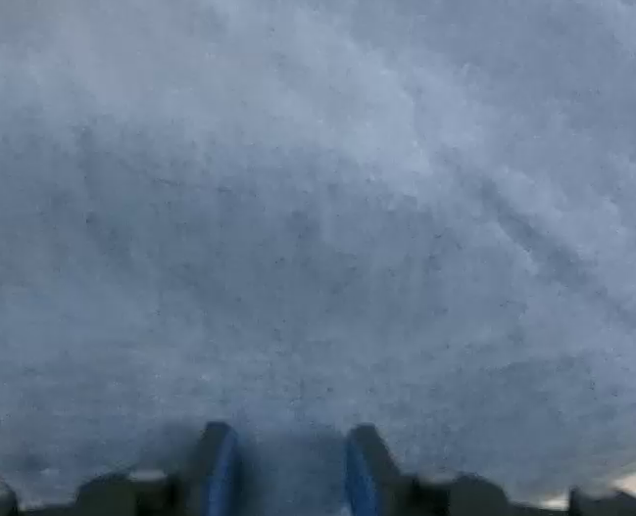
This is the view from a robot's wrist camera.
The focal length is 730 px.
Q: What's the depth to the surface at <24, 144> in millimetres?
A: 198
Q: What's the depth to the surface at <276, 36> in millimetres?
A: 239
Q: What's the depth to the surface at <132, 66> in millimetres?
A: 219
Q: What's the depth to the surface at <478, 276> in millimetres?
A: 206
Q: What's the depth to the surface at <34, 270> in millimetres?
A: 184
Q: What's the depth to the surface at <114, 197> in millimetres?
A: 198
